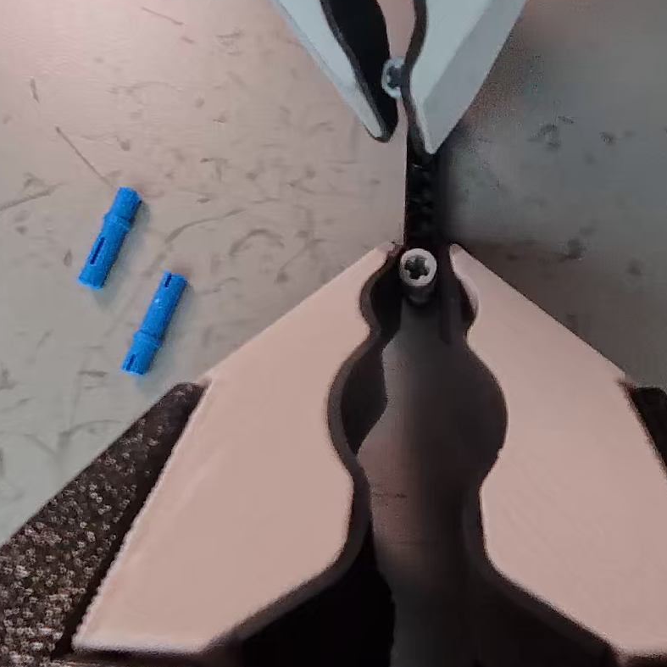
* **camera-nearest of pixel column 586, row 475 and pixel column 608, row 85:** Pixel column 586, row 475.
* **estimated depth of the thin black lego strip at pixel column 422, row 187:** 15 cm.
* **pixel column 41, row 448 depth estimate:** 16 cm.
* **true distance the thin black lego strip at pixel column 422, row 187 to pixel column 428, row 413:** 5 cm.
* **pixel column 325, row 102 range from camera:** 17 cm.
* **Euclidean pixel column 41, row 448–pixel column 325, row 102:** 10 cm.
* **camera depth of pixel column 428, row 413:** 15 cm.
